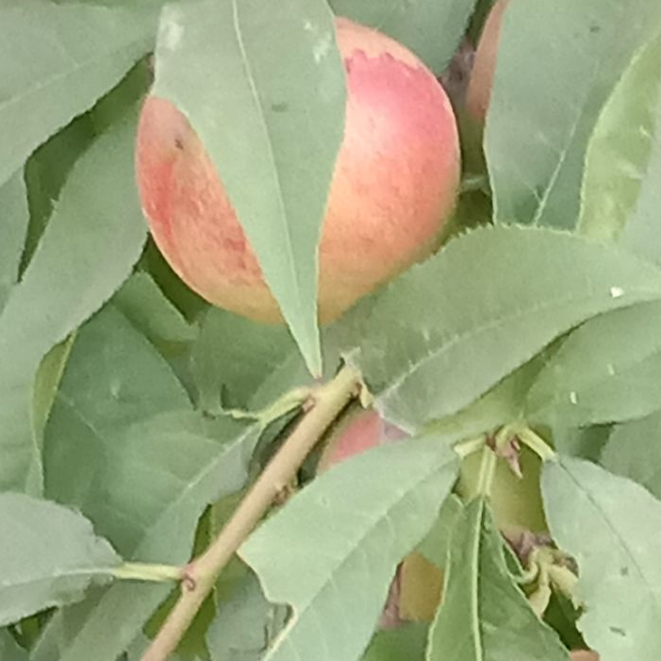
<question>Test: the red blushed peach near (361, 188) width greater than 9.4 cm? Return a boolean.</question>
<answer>false</answer>
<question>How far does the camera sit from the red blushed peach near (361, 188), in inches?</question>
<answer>It's roughly 19.6 in from the lens.</answer>
